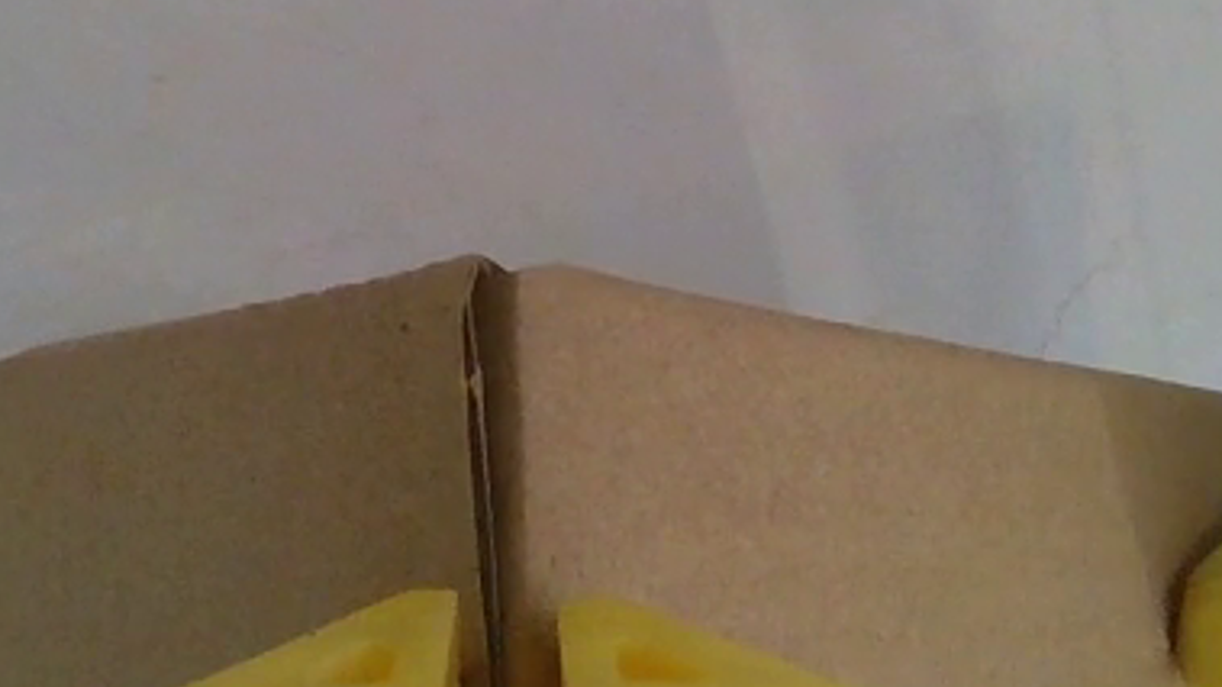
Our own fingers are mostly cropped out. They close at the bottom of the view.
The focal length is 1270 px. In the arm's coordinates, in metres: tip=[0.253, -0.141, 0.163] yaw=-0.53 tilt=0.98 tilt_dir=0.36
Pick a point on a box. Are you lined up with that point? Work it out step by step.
Box: at (85, 524)
Going straight down, the gripper lands at: (222, 631)
Offset right in the picture ≈ -0.004 m
Offset up in the picture ≈ 0.011 m
Picture right, in the arm's axes = (cos(yaw), sin(yaw)) = (cos(-0.53), sin(-0.53)) = (0.863, -0.506)
Picture up, in the arm's axes = (-sin(yaw), cos(yaw)) = (0.506, 0.863)
Move = offset right · picture right + offset up · picture up = -0.004 · (0.863, -0.506) + 0.011 · (0.506, 0.863) = (0.002, 0.012) m
Target = tip + move = (0.253, -0.141) + (0.002, 0.012) = (0.255, -0.129) m
Length of the move = √(0.002² + 0.012²) = 0.012 m
Lined up (within 0.02 m)? 0.012 < 0.02, so yes
